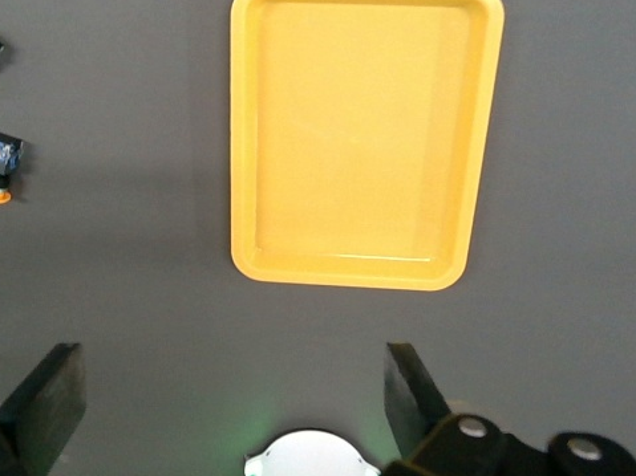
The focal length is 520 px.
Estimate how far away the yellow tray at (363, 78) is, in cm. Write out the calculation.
Actual size: about 26.8 cm
Edge pixels: (231, 130), (484, 136)
Apparent size = sqrt((484 - 231)^2 + (136 - 130)^2) = 253 px
Distance from the camera = focal length * actual size / apparent size = 520 * 26.8 / 253 = 55.1 cm
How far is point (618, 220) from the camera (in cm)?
57.5
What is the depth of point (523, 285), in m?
0.61
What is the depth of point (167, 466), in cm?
75.1
